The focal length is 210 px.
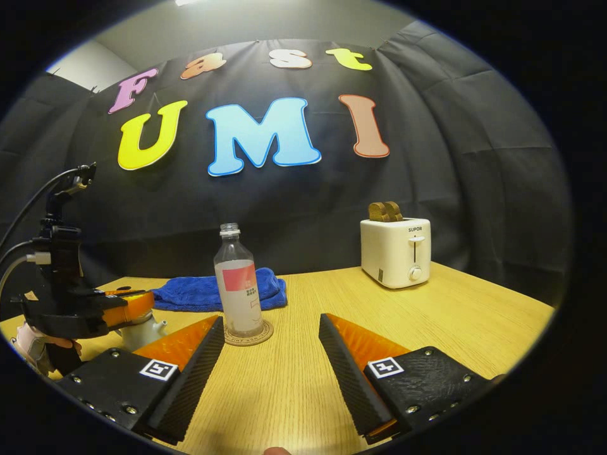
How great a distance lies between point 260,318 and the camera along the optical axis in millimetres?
291

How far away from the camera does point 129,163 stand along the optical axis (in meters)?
0.522

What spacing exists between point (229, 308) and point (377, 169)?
2.102ft

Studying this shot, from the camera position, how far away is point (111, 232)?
1.641 ft

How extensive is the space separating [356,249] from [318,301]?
0.288 m

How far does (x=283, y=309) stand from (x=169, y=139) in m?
0.724

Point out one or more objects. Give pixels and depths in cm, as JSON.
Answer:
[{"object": "coaster", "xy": [251, 340], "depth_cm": 26.2}]

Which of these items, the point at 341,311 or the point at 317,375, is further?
the point at 341,311

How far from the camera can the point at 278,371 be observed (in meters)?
0.191

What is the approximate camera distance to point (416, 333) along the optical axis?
0.769 ft

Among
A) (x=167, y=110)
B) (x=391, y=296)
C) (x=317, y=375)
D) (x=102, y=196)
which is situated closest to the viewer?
(x=317, y=375)

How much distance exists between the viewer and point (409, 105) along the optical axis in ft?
2.176

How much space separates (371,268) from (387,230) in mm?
155

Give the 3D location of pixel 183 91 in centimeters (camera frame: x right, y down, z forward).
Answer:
(-45.7, -65.9, 54.7)

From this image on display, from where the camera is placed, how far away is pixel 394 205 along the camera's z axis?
48.2 cm

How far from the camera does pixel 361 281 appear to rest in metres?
0.502

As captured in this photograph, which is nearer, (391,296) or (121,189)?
(391,296)

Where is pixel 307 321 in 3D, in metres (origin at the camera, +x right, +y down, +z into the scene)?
(0.013, 0.188, 0.326)
